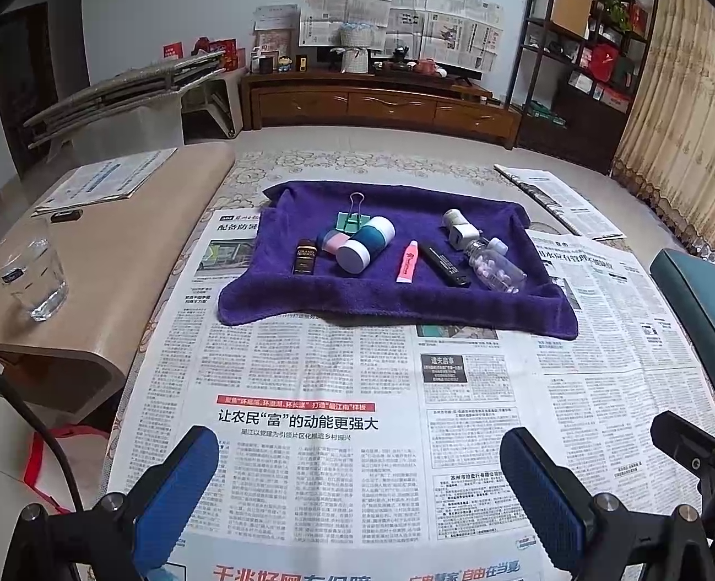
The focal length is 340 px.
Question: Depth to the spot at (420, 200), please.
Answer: 18.6 inches

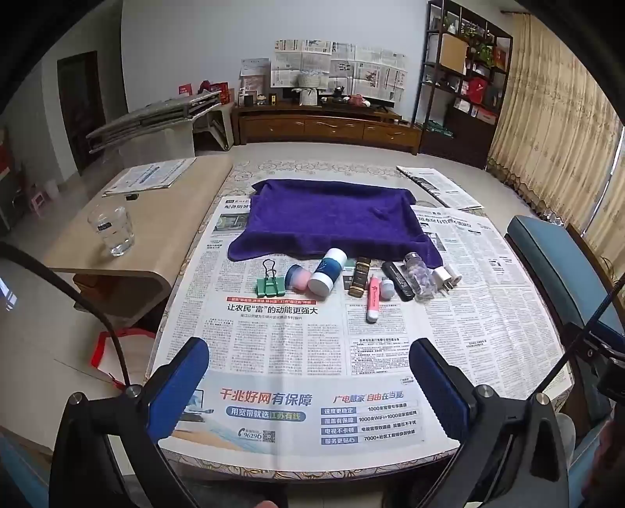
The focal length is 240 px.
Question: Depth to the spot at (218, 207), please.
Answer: 20.4 inches

